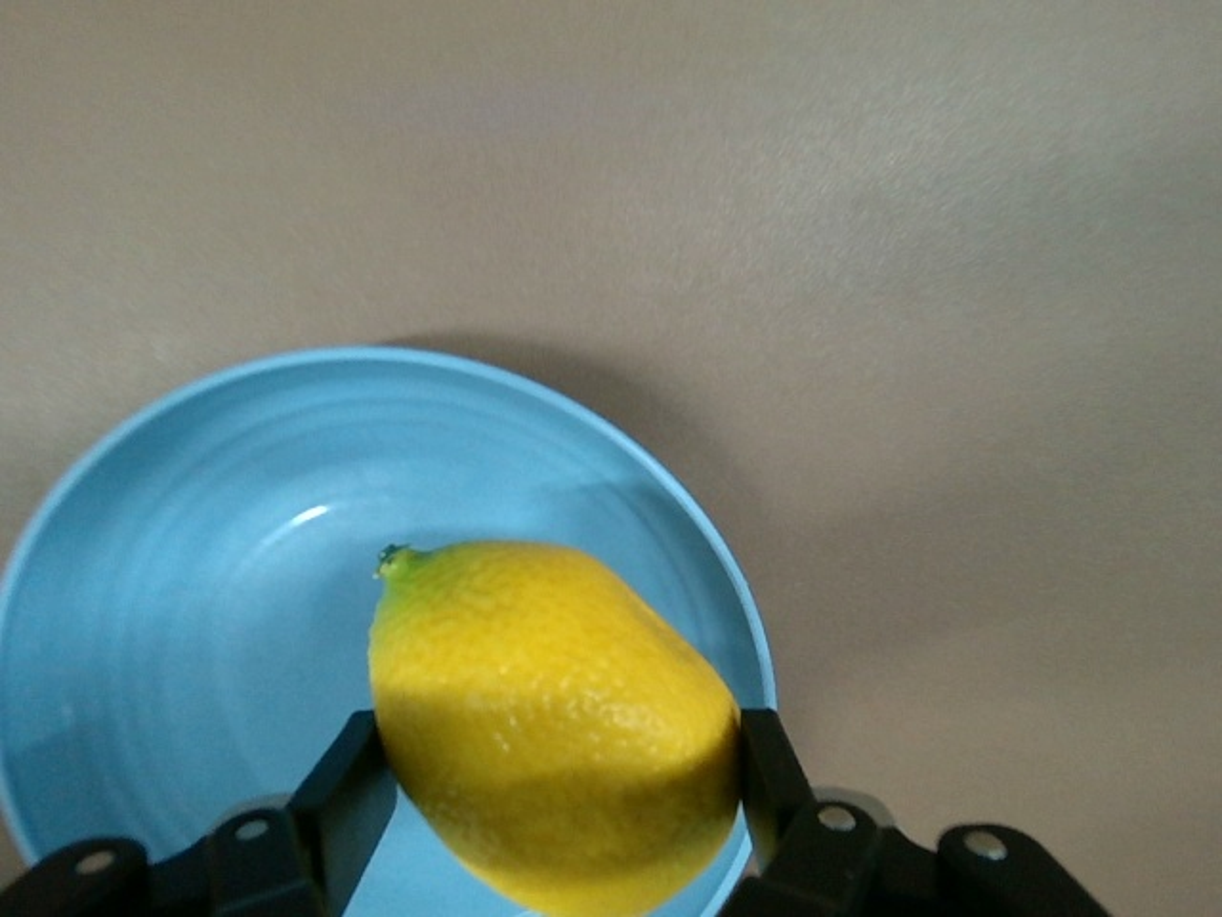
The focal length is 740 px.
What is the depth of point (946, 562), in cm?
20.7
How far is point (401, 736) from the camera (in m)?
0.135
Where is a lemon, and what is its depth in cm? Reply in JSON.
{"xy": [554, 719], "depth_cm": 12.7}
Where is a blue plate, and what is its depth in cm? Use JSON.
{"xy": [174, 631], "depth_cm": 19.5}
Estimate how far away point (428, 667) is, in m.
0.134
